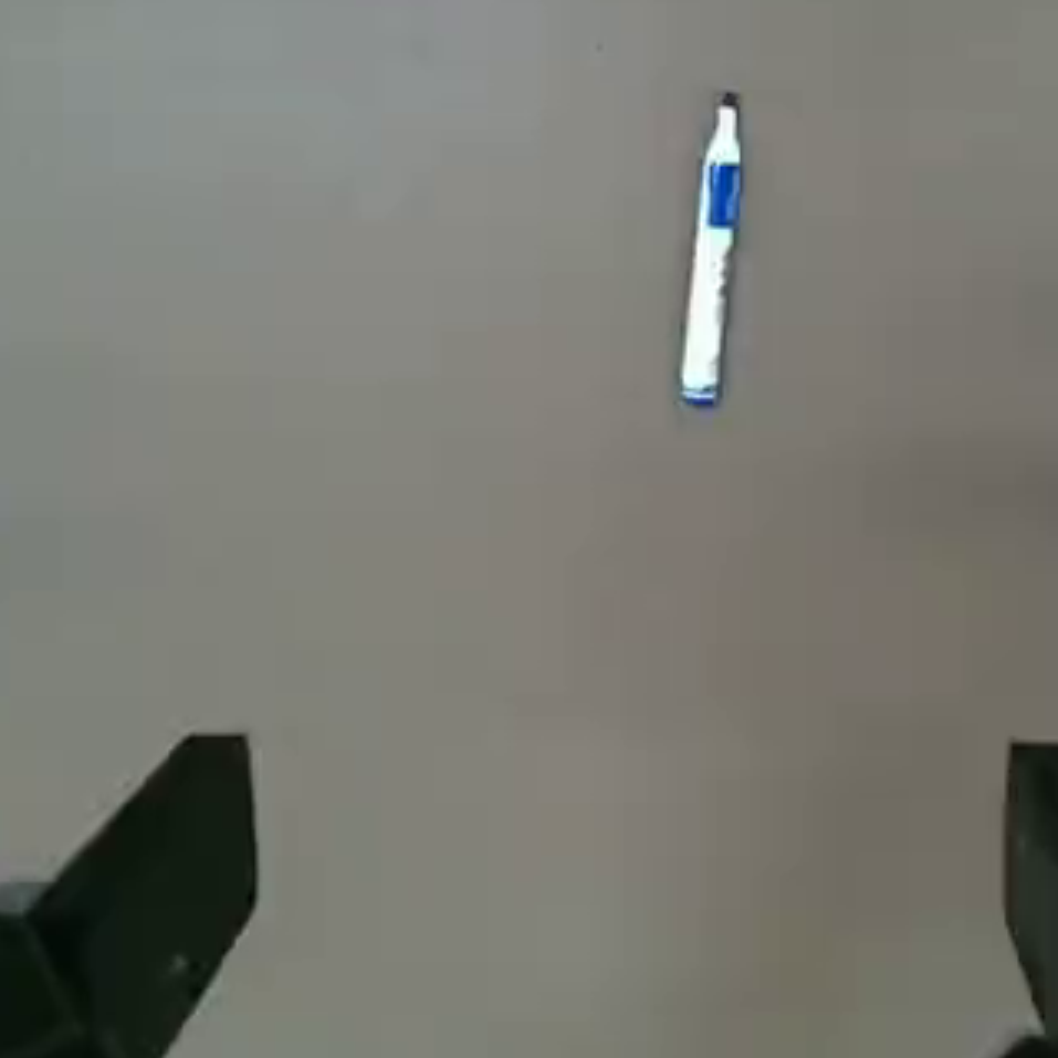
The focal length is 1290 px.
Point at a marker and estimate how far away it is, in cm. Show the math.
Pixel: (724, 157)
Endpoints: (698, 406), (728, 96)
Size in pixels = √((728 - 698)² + (406 - 96)²) = 311 px
Physical size ≈ 13.6 cm
Depth = focal length × physical size / size in pixels = 1290 × 13.6 / 311 = 56.4 cm
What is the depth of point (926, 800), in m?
0.600
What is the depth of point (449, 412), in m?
0.586
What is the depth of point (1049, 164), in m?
0.560
